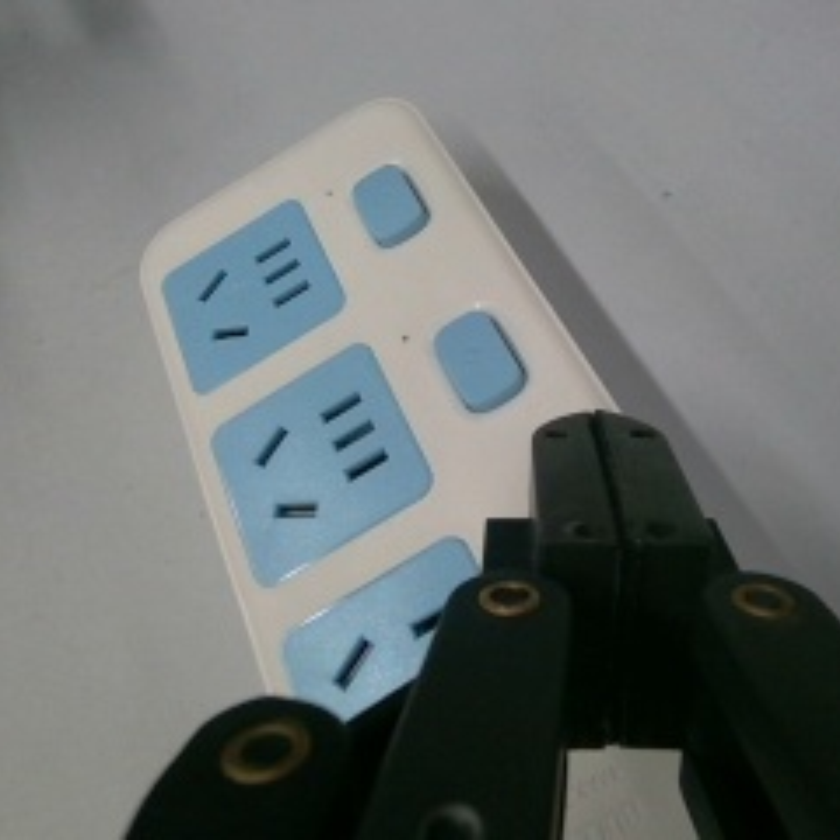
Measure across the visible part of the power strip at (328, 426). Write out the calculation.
Physical size ≈ 7.0 cm
Edges: (208, 506), (537, 287)
Size in the image = sqrt((537 - 208)^2 + (506 - 287)^2) = 395 px
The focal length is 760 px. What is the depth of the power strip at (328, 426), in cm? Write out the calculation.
Depth = focal length * physical size / size in the image = 760 * 7.0 / 395 = 13.5 cm
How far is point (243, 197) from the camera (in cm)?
16.3
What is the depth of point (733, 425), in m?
0.144
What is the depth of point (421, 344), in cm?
13.5
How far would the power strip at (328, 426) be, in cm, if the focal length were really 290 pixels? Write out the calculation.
Depth = focal length * physical size / size in the image = 290 * 7.0 / 395 = 5.1 cm
